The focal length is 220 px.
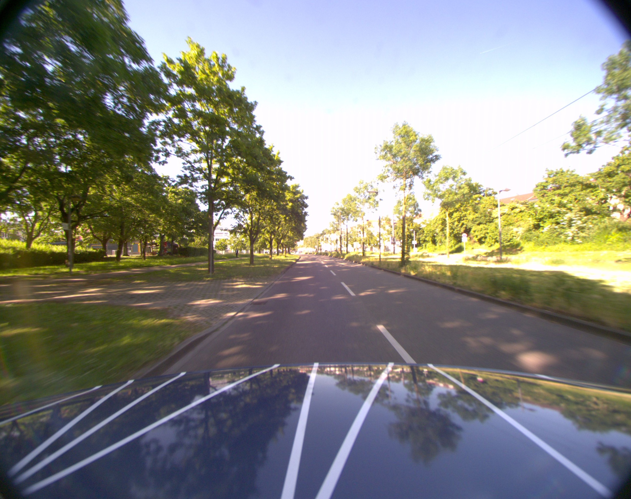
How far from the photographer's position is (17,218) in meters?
21.8

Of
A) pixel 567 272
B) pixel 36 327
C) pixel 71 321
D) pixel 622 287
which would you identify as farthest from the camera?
pixel 567 272

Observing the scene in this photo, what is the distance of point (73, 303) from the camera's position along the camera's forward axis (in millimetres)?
6898

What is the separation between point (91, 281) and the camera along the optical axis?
10714mm

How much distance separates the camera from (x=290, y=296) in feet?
27.0

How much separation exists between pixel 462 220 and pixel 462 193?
66.3 feet

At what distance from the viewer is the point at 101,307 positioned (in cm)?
672

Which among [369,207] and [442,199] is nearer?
[369,207]

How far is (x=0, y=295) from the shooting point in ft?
25.7

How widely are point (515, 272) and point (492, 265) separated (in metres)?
4.71

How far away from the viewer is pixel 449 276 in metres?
10.2

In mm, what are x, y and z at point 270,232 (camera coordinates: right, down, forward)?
(-6320, -2657, 30189)

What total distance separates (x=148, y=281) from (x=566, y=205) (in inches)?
1631

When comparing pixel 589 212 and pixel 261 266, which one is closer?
pixel 261 266

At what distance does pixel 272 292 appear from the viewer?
9.18 metres

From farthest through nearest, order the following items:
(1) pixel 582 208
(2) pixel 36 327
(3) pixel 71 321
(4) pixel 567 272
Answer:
(1) pixel 582 208
(4) pixel 567 272
(3) pixel 71 321
(2) pixel 36 327

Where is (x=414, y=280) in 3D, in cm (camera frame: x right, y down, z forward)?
(447, 131, 1012)

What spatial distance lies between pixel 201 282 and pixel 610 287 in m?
16.2

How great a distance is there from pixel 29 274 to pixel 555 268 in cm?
3085

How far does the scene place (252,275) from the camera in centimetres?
1347

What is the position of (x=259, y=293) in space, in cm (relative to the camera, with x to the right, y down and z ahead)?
(-227, 168, 885)

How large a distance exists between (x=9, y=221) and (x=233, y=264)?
20.1 m

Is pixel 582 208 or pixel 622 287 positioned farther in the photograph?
pixel 582 208
